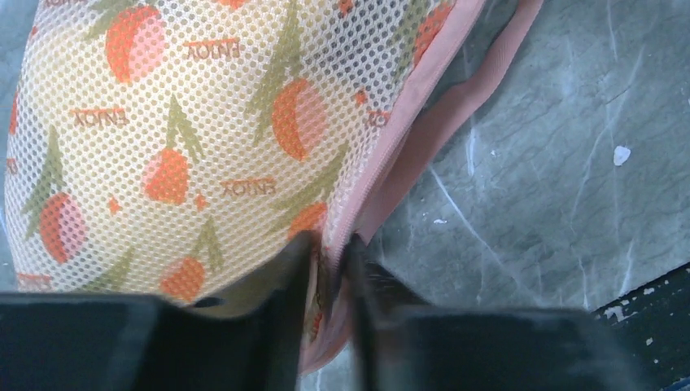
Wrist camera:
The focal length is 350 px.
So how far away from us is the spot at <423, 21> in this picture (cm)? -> 12.1
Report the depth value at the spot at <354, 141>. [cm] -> 13.6
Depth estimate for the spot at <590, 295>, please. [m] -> 0.195
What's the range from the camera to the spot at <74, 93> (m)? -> 0.134
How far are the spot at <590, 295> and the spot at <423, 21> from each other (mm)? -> 177
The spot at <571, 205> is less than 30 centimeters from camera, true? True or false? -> true
